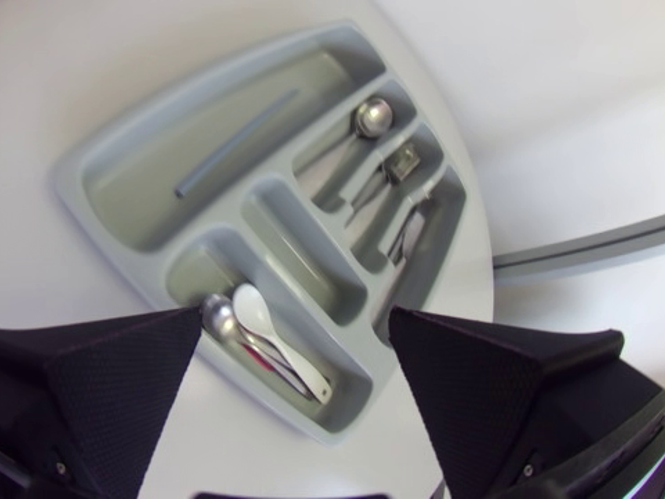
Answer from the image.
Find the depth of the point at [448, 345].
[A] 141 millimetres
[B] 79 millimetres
B
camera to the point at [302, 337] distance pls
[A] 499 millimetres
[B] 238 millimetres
B
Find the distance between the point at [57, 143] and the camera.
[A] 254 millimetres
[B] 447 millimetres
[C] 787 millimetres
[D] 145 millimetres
D
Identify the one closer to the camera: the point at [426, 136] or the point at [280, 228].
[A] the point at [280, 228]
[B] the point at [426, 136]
A
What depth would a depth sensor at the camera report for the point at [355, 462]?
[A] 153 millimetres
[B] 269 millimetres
B
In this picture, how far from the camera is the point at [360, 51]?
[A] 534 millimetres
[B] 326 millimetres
B
